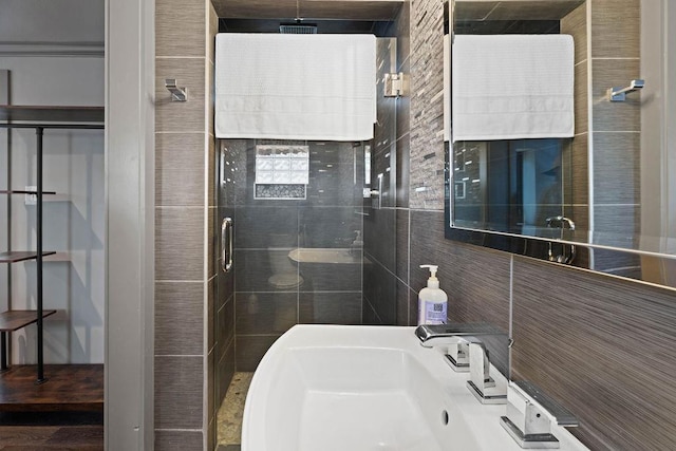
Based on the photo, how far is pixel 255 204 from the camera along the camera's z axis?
164cm

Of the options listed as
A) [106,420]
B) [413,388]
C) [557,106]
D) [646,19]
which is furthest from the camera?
[106,420]

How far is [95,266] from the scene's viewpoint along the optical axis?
2.46 m

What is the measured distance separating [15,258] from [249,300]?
1580mm

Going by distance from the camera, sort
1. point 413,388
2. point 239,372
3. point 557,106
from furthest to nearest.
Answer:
point 239,372 > point 413,388 > point 557,106

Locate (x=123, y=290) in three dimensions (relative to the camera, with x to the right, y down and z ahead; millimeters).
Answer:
(-785, 239, 1303)

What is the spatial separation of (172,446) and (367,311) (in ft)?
3.16

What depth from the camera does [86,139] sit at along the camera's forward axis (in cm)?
244

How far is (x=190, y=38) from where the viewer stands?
1391 millimetres

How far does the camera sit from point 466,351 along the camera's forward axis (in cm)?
77

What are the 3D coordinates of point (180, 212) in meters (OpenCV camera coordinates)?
(-0.62, -0.05, 1.41)

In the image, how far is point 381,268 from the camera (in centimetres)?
163

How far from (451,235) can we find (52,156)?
2.73 meters

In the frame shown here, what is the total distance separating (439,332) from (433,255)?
0.47 m

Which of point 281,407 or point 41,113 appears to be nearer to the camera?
point 281,407

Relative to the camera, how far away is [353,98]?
151 cm

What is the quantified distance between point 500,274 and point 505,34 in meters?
0.47

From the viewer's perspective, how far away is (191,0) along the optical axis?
139 cm

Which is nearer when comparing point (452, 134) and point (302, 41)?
point (452, 134)

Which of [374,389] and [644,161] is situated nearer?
[644,161]

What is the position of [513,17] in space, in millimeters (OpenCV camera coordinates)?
(332, -392, 672)

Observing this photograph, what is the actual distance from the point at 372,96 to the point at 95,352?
99.0 inches

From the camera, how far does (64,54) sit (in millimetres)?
2414
